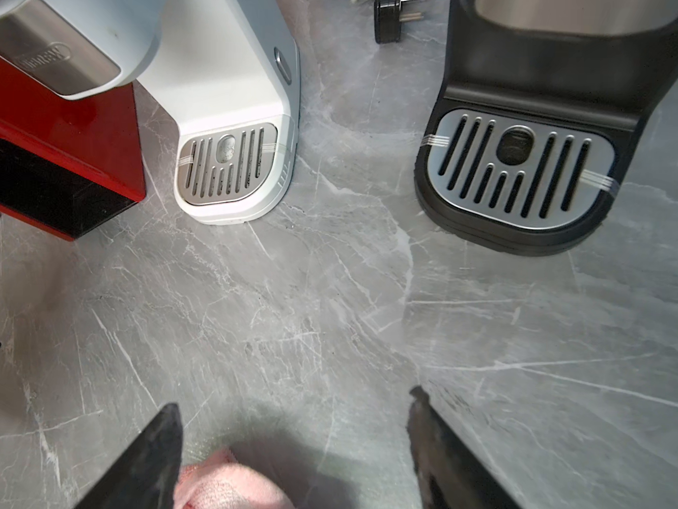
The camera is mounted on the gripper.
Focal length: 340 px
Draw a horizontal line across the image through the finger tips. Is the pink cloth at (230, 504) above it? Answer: No.
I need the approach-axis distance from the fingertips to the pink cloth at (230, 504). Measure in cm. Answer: 5.0 centimetres.
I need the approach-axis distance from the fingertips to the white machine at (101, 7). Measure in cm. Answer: 12.0 centimetres.
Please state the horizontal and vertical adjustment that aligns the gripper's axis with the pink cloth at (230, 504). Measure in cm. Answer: Left 3.9 centimetres and down 14.0 centimetres.
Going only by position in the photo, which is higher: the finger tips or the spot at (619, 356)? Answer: The spot at (619, 356).
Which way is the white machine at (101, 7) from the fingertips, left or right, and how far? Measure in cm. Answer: Left 9.1 centimetres.
